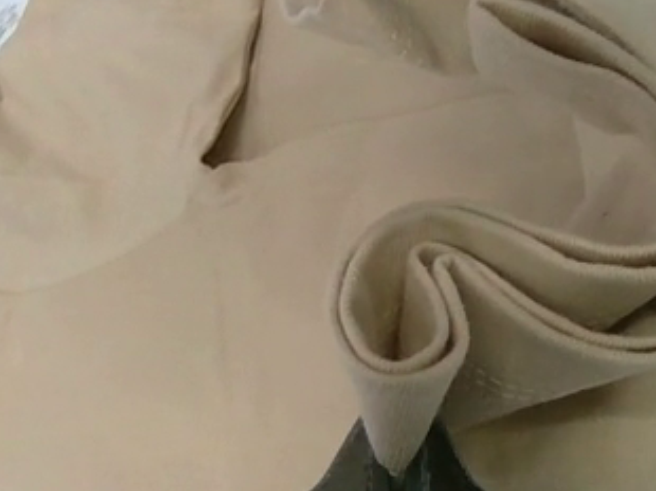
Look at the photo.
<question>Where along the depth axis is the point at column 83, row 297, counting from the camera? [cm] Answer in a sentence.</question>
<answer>The camera sees the point at column 83, row 297 at a depth of 35.7 centimeters.</answer>
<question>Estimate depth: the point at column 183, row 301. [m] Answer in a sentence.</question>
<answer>The camera sees the point at column 183, row 301 at a depth of 0.314 meters.</answer>
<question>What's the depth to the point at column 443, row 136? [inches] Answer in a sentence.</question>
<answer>The camera is separated from the point at column 443, row 136 by 9.8 inches.</answer>
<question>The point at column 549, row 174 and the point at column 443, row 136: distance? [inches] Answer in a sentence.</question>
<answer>distance from the point at column 549, row 174 to the point at column 443, row 136 is roughly 1.6 inches</answer>
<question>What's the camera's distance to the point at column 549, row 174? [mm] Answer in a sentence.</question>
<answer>From the lens, the point at column 549, row 174 is about 219 millimeters away.</answer>
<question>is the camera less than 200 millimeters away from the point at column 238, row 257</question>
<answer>no</answer>
